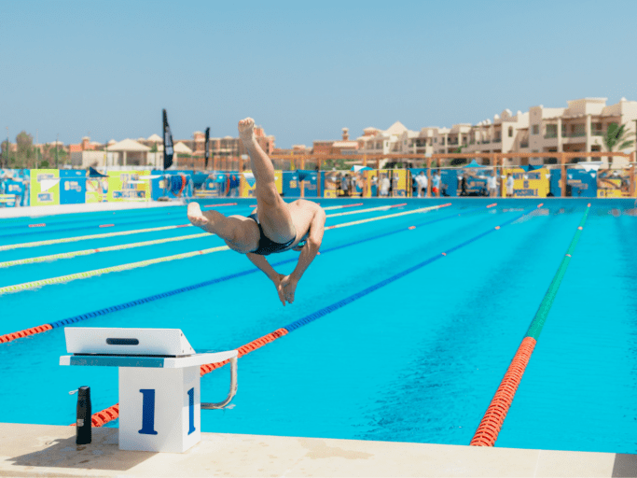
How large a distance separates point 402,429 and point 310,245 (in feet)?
3.89

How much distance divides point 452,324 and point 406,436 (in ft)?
9.57

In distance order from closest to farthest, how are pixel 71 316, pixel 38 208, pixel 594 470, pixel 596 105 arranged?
pixel 594 470
pixel 71 316
pixel 38 208
pixel 596 105

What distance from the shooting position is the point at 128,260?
11.4 meters

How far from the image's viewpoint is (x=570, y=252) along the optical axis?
40.4ft

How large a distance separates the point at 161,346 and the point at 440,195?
33.0 m

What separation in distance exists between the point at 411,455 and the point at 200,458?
85cm

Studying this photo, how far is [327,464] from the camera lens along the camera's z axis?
306 cm

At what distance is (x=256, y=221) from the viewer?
445 centimetres

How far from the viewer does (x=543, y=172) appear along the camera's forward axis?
33.3 metres

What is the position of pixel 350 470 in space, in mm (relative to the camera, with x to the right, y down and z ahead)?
(120, 877, 2997)

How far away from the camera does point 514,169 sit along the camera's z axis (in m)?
33.7

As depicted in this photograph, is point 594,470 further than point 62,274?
No

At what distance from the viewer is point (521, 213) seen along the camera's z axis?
78.7 ft

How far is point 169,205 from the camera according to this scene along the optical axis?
29.3 metres

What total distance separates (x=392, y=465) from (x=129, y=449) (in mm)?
1085

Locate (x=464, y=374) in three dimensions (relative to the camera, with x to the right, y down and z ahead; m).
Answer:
(0.96, 0.89, 5.20)

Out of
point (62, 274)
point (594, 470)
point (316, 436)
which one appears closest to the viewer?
point (594, 470)

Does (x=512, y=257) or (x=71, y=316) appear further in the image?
(x=512, y=257)

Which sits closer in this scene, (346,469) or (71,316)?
(346,469)

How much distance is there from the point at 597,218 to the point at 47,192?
18035 millimetres

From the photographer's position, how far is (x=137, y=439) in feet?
10.6

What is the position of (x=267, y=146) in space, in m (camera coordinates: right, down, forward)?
(-3.09, -5.58, 47.38)
